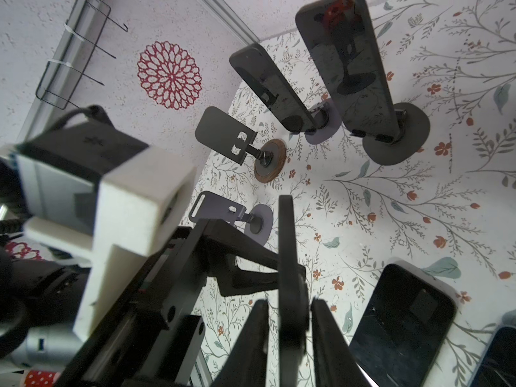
Measured along the approach axis, the fingertips are short of the glossy black slab phone at pixel [334, 24] by 14.3 cm.
The lateral offset of the glossy black slab phone at pixel [334, 24] from the gripper fingertips is 3.7 cm right.
The tool-frame vertical offset from the gripper line to the glossy black slab phone at pixel [334, 24] comes out to 11.8 cm up.
